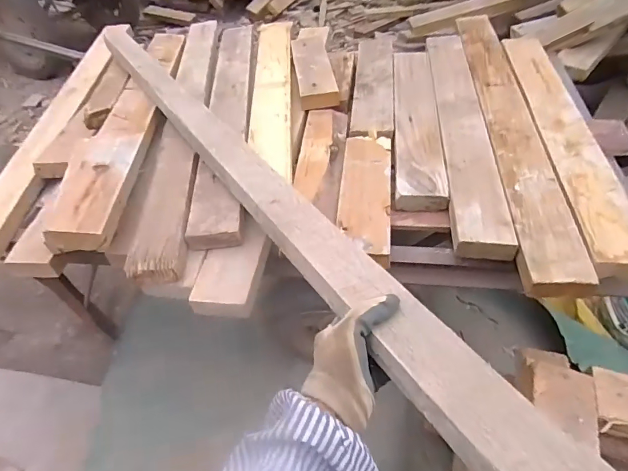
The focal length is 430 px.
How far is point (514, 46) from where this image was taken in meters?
1.07

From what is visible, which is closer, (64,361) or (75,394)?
(75,394)

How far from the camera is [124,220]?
730 mm

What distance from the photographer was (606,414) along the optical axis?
25.72 inches

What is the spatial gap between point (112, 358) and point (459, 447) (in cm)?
92.4

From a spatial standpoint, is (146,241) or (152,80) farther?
(152,80)

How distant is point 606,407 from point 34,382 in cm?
118.1

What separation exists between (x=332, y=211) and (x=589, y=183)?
41.5 cm

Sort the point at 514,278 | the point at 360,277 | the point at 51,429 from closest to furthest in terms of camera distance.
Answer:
the point at 360,277 → the point at 514,278 → the point at 51,429

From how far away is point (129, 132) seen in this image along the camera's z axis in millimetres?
818

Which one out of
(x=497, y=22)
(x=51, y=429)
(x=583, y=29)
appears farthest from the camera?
(x=497, y=22)

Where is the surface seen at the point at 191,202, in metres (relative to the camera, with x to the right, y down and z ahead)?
(-0.212, -0.057, 0.724)

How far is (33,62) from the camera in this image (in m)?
1.87

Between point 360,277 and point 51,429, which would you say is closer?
point 360,277

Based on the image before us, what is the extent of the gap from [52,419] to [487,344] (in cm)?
113.2

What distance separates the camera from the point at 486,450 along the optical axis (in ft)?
1.24

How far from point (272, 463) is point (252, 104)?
0.74m

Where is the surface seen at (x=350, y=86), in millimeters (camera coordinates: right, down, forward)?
(85, -349, 1005)

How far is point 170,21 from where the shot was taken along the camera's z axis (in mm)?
2467

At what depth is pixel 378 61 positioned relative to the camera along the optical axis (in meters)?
1.06

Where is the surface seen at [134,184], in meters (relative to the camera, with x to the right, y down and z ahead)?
(-0.323, -0.091, 0.751)

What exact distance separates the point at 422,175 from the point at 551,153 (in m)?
0.23

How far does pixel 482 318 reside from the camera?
1232 millimetres
